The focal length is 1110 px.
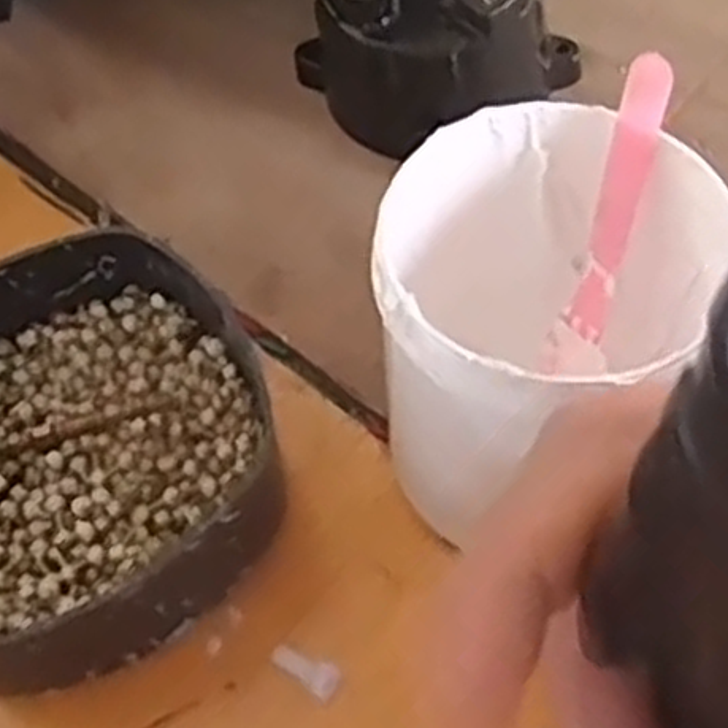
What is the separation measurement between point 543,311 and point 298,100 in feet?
0.546

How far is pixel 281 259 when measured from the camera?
1.366 ft

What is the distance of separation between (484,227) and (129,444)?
4.98 inches

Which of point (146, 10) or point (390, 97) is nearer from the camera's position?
point (390, 97)

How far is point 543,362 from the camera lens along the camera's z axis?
13.76 inches

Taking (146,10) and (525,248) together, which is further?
(146,10)

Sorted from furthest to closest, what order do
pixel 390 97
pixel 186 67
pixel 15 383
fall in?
1. pixel 186 67
2. pixel 390 97
3. pixel 15 383

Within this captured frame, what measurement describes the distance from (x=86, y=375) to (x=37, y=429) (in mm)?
23

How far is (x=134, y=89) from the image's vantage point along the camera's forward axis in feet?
1.562

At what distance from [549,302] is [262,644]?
132 millimetres

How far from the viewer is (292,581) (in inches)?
13.75

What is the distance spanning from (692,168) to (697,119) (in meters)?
0.142

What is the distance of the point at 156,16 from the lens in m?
0.501

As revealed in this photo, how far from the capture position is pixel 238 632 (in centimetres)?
34.4

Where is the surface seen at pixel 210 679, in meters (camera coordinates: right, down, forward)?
(-0.044, 0.089, 0.339)

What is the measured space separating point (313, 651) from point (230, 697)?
2.6 centimetres

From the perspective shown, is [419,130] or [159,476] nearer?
[159,476]

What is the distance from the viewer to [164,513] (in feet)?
1.122

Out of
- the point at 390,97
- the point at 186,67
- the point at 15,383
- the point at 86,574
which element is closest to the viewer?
the point at 86,574

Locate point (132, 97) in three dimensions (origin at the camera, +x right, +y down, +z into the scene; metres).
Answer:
(-0.100, -0.115, 0.474)

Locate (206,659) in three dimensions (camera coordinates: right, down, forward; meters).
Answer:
(-0.045, 0.084, 0.342)

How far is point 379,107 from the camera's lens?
0.419 metres

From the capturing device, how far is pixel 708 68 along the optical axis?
43.0cm
